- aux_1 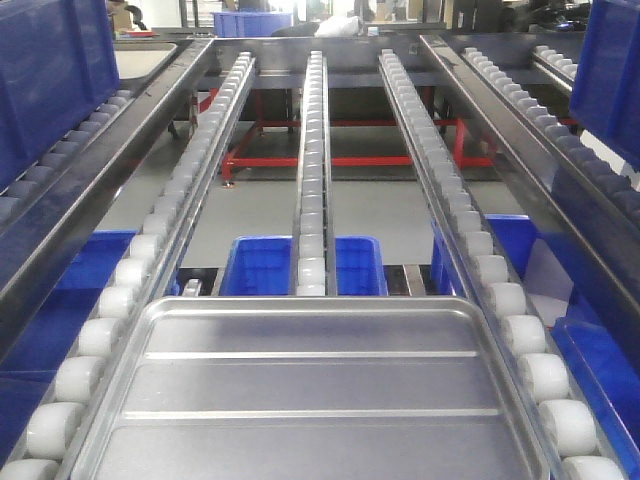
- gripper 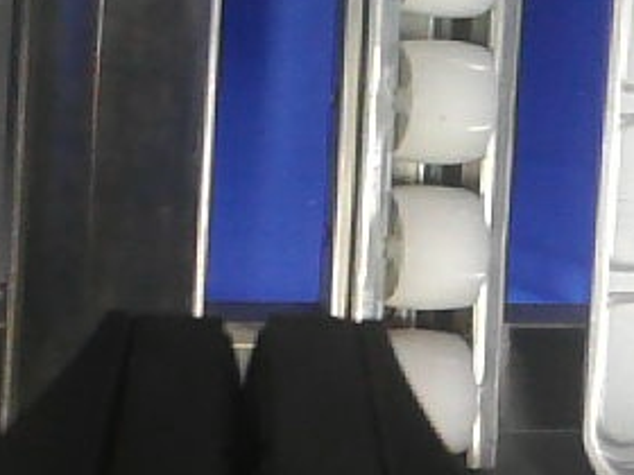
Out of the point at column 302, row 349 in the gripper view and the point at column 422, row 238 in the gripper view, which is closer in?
point at column 302, row 349 in the gripper view
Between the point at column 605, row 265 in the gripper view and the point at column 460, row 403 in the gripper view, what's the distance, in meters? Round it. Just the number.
0.05
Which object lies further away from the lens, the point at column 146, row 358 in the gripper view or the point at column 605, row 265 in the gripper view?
point at column 605, row 265 in the gripper view
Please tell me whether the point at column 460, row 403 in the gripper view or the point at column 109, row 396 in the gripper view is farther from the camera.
point at column 460, row 403 in the gripper view
